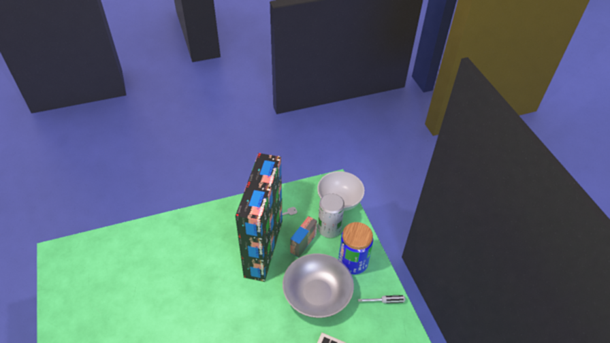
Input: The screwdriver at [387, 299] — depth, in feet?
Output: Measured from the camera, the screwdriver at [387, 299] is 4.3 feet away.
Input: Length of the straight line joining the can at [330, 215] and the box at [303, 236], in feet?
Output: From the can at [330, 215] to the box at [303, 236] it is 0.3 feet.
Input: How far does the camera sit from the box at [303, 236], in feet?
Output: From the viewpoint of this photo, the box at [303, 236] is 4.5 feet away.
Input: What is the depth value of the can at [330, 215], in feet?
Output: The camera is separated from the can at [330, 215] by 4.4 feet.
Input: Can you estimate how far the surface at [317, 186] is from the jar at [356, 247], in feet?
Output: Measured in 3D, the distance from the jar at [356, 247] to the surface at [317, 186] is 0.9 feet.
Input: The surface at [282, 152] farther than the jar at [356, 247] by, in feet?
Output: Seen from the camera, the surface at [282, 152] lies further off than the jar at [356, 247] by about 4.3 feet.
Input: Not the pixel distance, the real one: how far is the surface at [79, 327] from the screwdriver at [387, 299], in feet?
Output: The Euclidean distance from the surface at [79, 327] to the screwdriver at [387, 299] measures 2.5 feet.
Input: Based on this photo, what's the distance between the surface at [348, 289] and the surface at [293, 248], in feet?
Output: The distance from the surface at [348, 289] to the surface at [293, 248] is 0.6 feet.
